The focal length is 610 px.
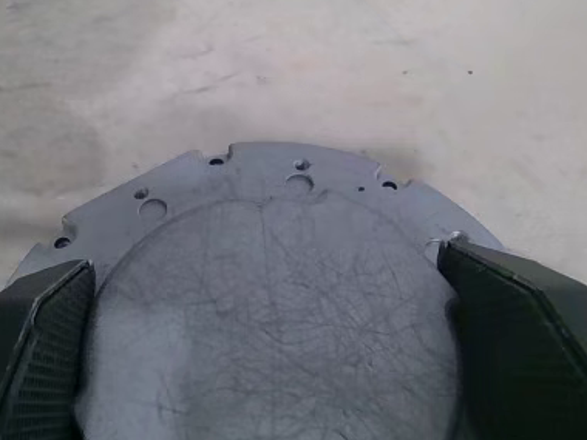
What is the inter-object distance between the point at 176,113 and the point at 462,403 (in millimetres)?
106

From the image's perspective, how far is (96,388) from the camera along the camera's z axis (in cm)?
8.4

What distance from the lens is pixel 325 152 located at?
0.120 metres

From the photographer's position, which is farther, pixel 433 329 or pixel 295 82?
pixel 295 82

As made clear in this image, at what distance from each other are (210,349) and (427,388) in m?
0.031

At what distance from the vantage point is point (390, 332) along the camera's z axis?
3.65 inches

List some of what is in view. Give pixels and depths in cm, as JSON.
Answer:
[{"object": "raised round lid", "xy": [271, 371], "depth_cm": 8.7}]

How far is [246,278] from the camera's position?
9.6cm

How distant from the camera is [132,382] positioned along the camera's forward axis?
0.085 m

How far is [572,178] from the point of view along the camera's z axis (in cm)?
15.6

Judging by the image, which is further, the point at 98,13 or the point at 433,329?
the point at 98,13

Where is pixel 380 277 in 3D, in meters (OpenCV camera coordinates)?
(0.013, 0.009, 0.098)

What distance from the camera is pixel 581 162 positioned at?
15.9 centimetres

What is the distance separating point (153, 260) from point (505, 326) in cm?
5.3

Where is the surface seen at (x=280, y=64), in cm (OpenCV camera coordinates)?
(-0.4, -4.4, 17.3)

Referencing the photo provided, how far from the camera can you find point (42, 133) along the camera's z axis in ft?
0.510

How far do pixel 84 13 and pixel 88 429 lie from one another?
142 mm

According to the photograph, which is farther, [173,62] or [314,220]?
[173,62]
